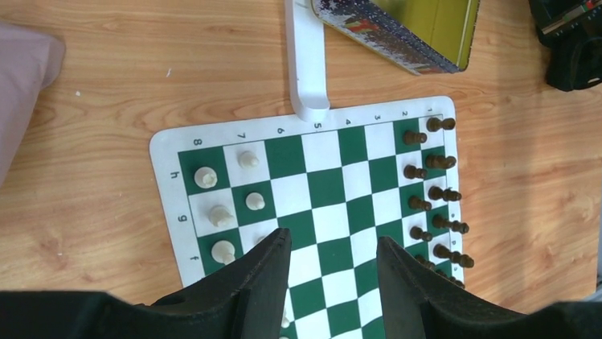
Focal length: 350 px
<question>Align with the dark pawn at 437,193: left or right?</question>
<answer>right</answer>
<question>Hey, is the board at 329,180 within 10 inches of your fingertips right now? True or false?</question>
<answer>true</answer>
<question>How far should I advance the hand so its fingertips are level with the dark pawn at 437,193, in inches?</question>
<answer>~7.4 inches</answer>
